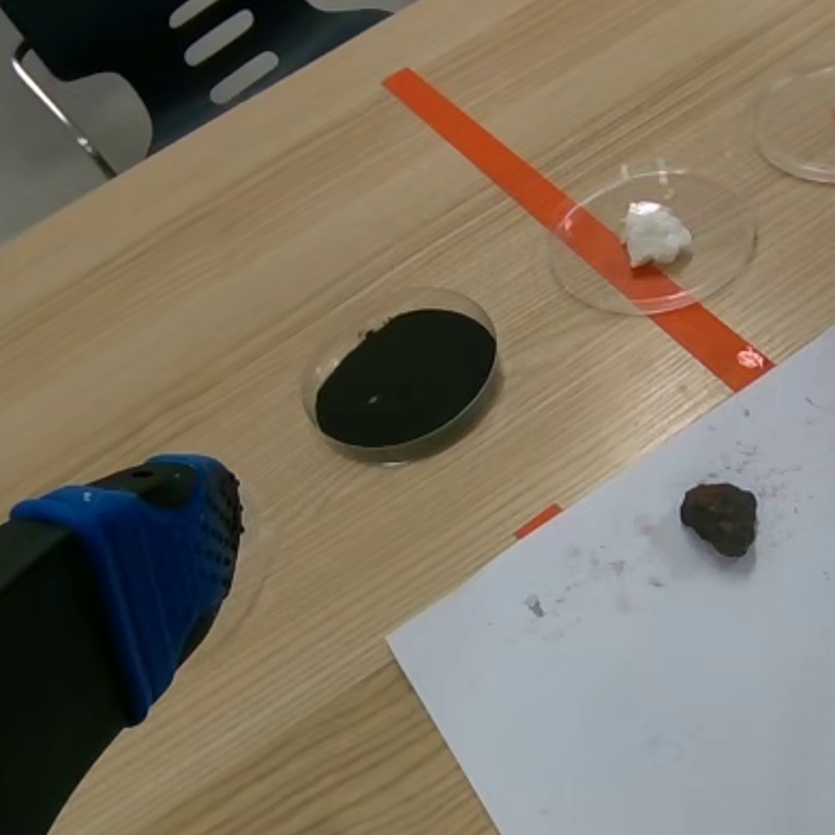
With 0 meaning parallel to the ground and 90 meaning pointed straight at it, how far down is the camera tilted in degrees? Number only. 48
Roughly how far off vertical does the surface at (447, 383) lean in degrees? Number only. 87
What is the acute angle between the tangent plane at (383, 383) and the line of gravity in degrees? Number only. 88
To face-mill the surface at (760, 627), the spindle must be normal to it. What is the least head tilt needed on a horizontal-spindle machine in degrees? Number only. 90
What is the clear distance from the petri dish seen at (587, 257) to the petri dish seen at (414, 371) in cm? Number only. 4
